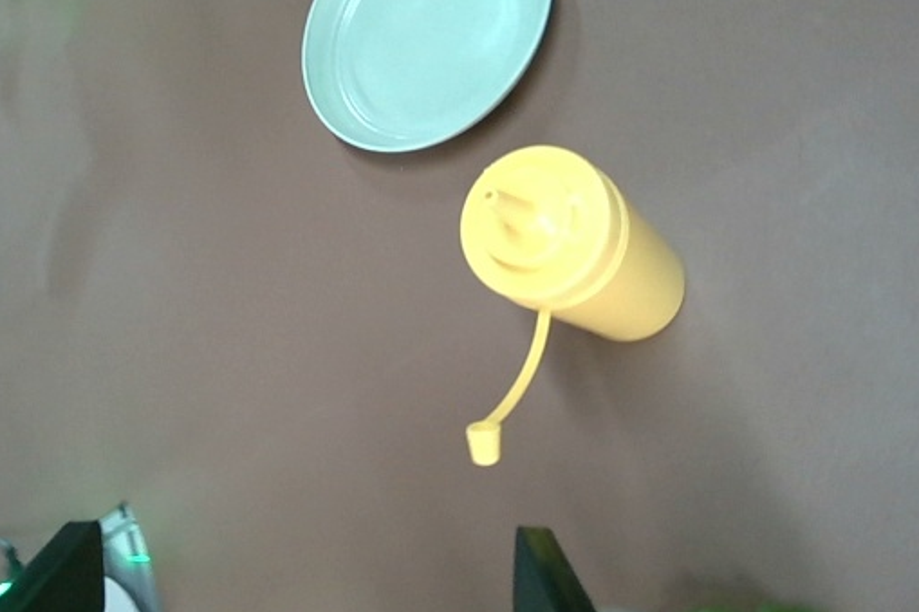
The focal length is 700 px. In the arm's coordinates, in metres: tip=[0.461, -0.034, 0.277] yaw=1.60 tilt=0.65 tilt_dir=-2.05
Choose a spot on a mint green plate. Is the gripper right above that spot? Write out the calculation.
Mint green plate: pixel (432, 6)
Where the gripper would land: (614, 468)
Error right in the image ≈ -0.104 m
Error up in the image ≈ 0.325 m
Image right, in the arm's axes = (cos(yaw), sin(yaw)) = (cos(1.60), sin(1.60)) = (-0.029, 1.000)
Image up, in the arm's axes = (-sin(yaw), cos(yaw)) = (-1.000, -0.029)
Move = error right × image right + error up × image up = -0.104 × (-0.029, 1.000) + 0.325 × (-1.000, -0.029) = (-0.322, -0.113) m
New position = tip + move = (0.461, -0.034) + (-0.322, -0.113) = (0.139, -0.147) m
Distance to move = √((-0.322)² + (-0.113)²) = 0.341 m
Lined up (within 0.02 m)? 0.341 ≥ 0.02, so no
